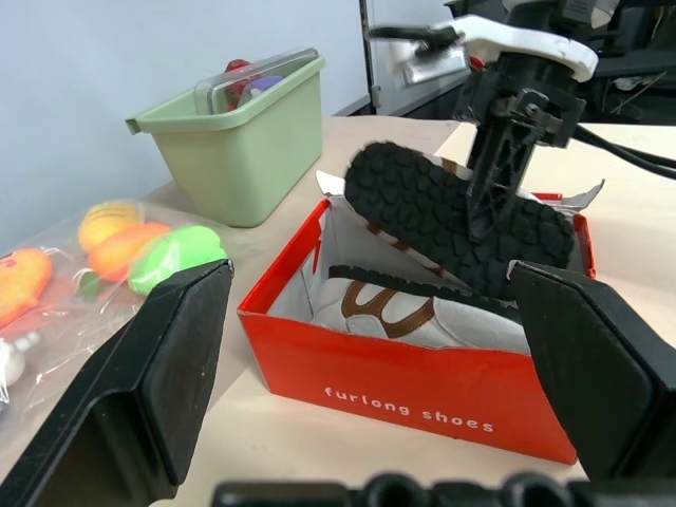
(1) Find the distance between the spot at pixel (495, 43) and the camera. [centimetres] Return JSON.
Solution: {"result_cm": 19.3}
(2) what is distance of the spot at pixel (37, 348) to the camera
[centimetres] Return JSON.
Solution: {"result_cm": 35.3}
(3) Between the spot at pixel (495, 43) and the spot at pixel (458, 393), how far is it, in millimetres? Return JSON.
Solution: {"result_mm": 178}
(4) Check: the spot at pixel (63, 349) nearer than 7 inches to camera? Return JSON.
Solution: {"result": false}
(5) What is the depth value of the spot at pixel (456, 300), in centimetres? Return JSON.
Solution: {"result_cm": 24.8}
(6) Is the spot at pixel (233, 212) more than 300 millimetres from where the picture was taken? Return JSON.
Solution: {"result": true}
